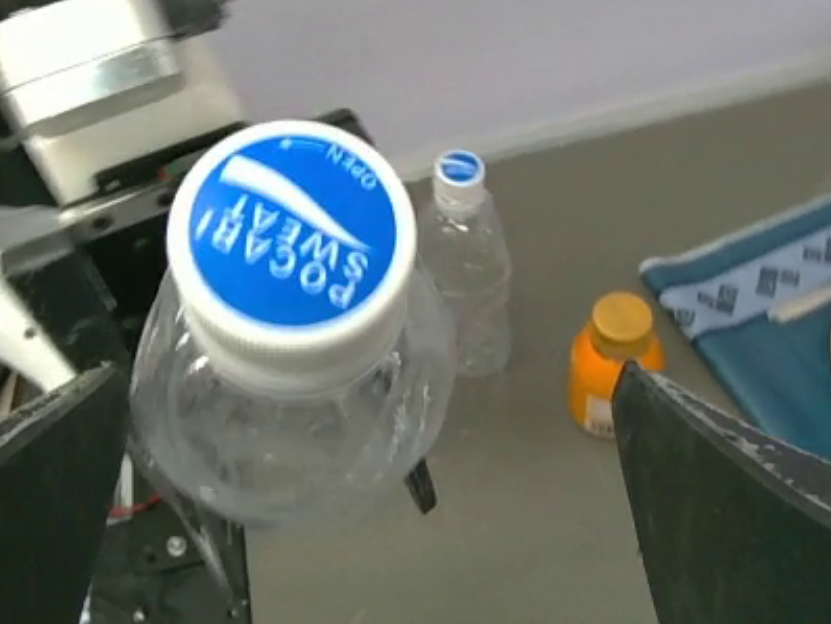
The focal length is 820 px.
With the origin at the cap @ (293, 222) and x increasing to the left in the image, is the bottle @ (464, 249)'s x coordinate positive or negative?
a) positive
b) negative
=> b) negative
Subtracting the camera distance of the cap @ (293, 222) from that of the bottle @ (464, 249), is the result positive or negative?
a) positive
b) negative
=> a) positive
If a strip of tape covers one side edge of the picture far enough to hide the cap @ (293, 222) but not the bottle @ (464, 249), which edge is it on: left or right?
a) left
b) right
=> a) left
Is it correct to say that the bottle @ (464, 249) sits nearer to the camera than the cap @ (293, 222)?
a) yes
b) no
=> b) no
